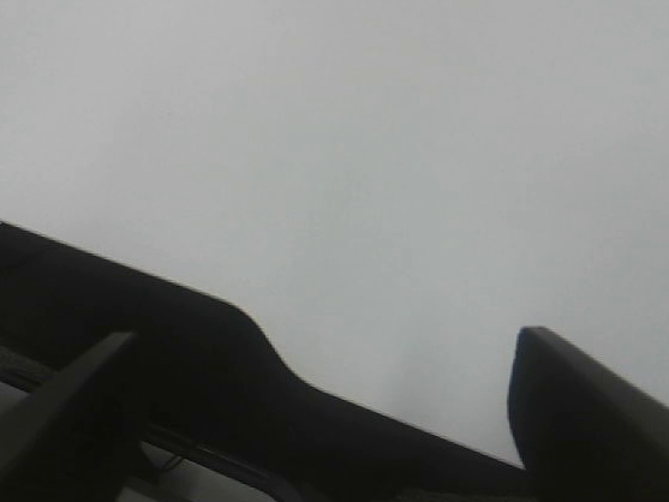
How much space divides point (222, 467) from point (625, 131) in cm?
56.8

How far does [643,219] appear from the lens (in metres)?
0.308

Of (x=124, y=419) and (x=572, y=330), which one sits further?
(x=572, y=330)

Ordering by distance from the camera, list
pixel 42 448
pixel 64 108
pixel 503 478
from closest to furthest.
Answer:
pixel 42 448 < pixel 503 478 < pixel 64 108

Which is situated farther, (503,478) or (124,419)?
(503,478)

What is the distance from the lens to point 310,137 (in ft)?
1.085

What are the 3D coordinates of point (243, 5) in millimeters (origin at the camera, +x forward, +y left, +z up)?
(353, 55, 147)

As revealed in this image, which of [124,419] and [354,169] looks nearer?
[124,419]

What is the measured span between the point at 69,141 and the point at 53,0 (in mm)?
96

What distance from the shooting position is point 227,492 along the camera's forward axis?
69.8 cm

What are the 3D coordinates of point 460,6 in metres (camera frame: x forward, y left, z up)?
(0.343, -0.073, 0.141)

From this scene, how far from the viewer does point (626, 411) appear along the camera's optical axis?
8.8cm

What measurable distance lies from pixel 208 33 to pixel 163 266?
0.141 m

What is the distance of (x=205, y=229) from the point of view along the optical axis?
323 millimetres

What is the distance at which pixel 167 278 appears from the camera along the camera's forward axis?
12.58 inches

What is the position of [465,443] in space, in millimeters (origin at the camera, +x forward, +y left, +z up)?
(290, -61, -90)

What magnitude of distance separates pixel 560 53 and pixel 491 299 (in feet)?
0.472

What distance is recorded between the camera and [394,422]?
0.295m

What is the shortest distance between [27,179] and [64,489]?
29.3 cm

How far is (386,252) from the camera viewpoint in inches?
12.34

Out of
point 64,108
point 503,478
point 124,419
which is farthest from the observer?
point 64,108

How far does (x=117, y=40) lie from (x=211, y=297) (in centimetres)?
16.8

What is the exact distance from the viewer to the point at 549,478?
107 millimetres
